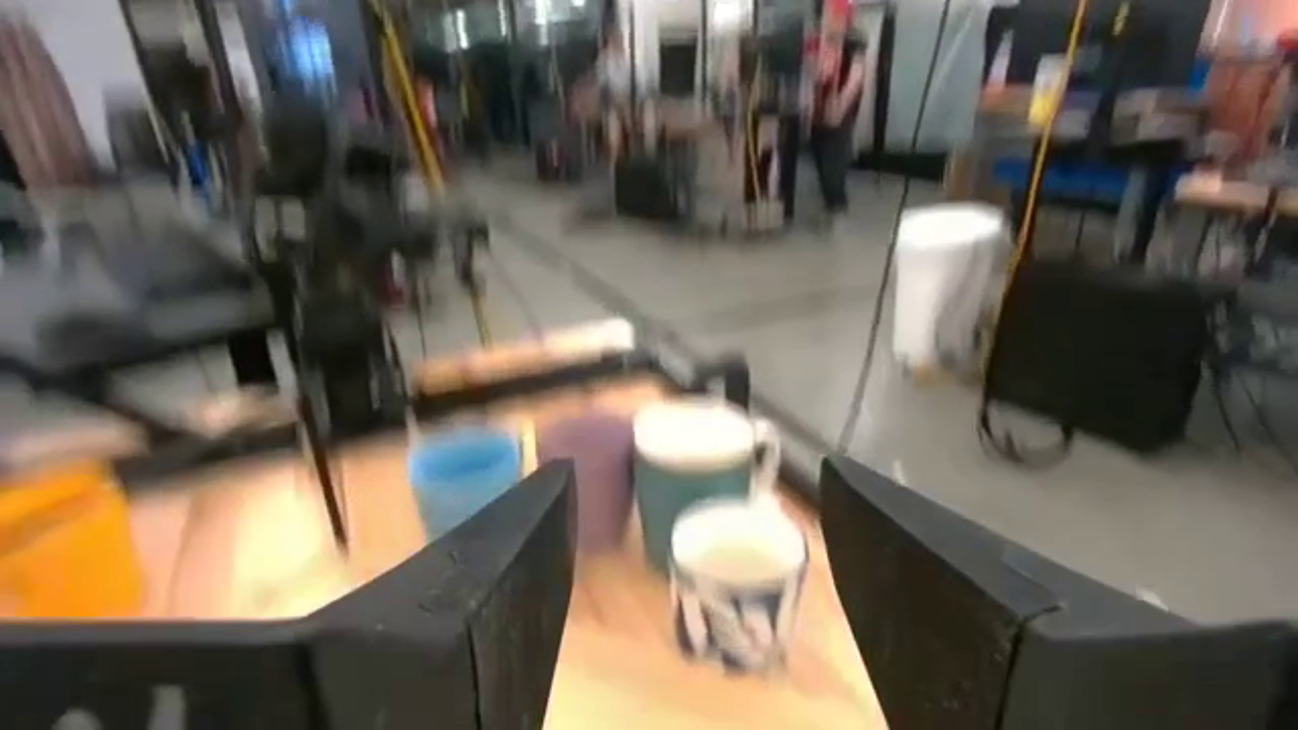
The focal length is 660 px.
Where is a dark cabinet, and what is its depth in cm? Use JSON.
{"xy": [1106, 347], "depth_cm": 213.3}
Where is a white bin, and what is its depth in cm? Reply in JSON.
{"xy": [950, 284], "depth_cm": 268.0}
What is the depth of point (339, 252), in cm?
49.7
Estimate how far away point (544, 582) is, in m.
0.08
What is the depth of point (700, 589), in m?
0.39
